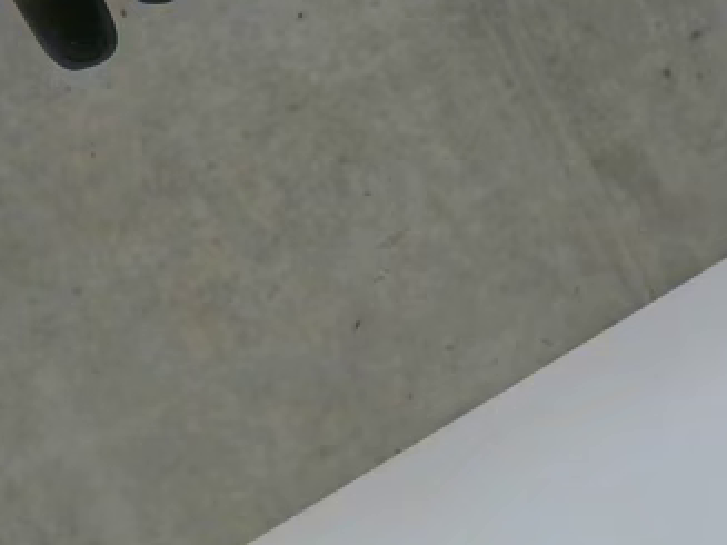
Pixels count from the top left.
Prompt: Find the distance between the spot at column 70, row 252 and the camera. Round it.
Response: Estimated at 25 inches.

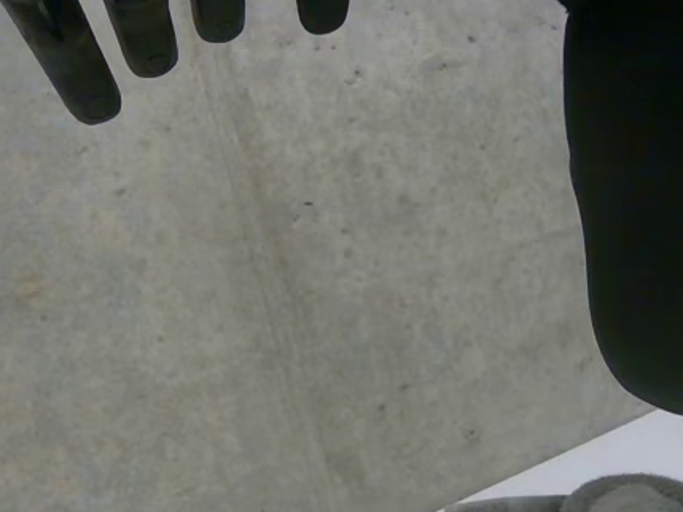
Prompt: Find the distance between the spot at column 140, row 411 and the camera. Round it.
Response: Estimated at 27 inches.

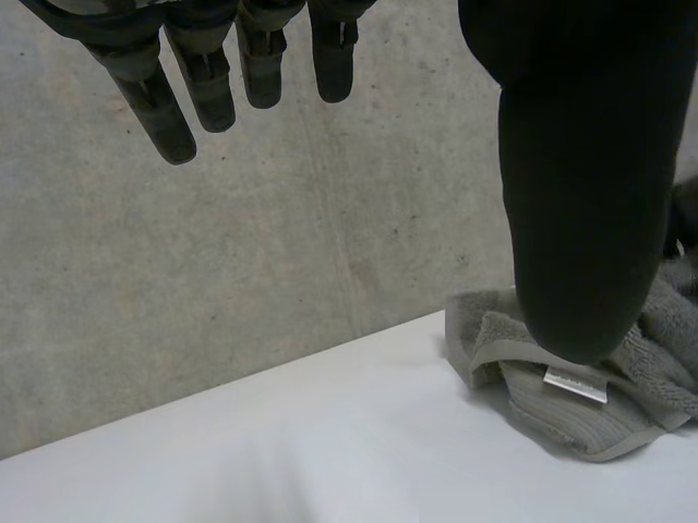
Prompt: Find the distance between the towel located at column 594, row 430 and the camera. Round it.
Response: Estimated at 14 inches.

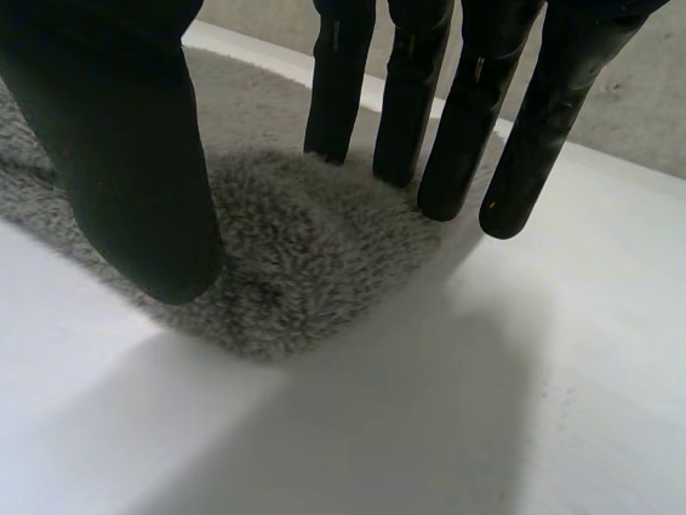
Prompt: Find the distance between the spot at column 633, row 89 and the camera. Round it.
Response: Estimated at 22 inches.

